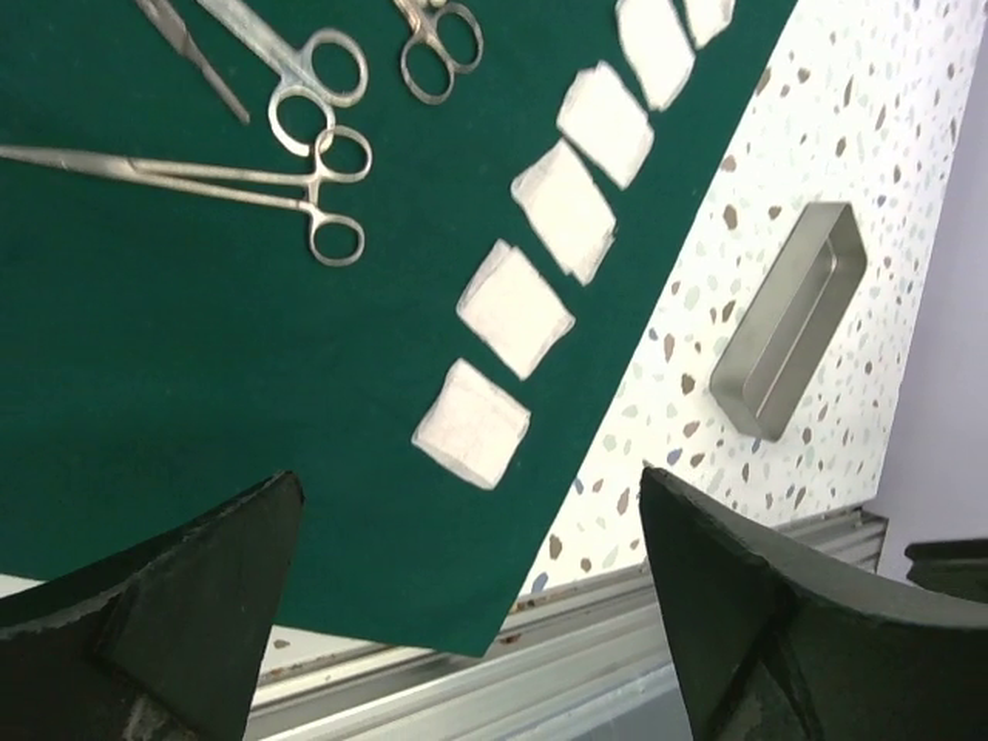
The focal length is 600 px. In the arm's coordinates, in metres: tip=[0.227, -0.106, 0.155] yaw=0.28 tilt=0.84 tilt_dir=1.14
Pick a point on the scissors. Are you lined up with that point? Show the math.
Scissors: at (423, 23)
Where the gripper would land if it went straight down: (282, 366)
Gap right in the image ≈ 0.074 m
Gap up in the image ≈ 0.148 m
Image right, in the arm's axes = (cos(yaw), sin(yaw)) = (cos(0.28), sin(0.28)) = (0.961, 0.276)
Image up, in the arm's axes = (-sin(yaw), cos(yaw)) = (-0.276, 0.961)
Move = gap right × image right + gap up × image up = 0.074 × (0.961, 0.276) + 0.148 × (-0.276, 0.961) = (0.030, 0.163) m
Goal = tip + move = (0.227, -0.106) + (0.030, 0.163) = (0.257, 0.057) m
Distance to move = √(0.030² + 0.163²) = 0.166 m
Lined up (within 0.02 m)? 0.166 ≥ 0.02, so no
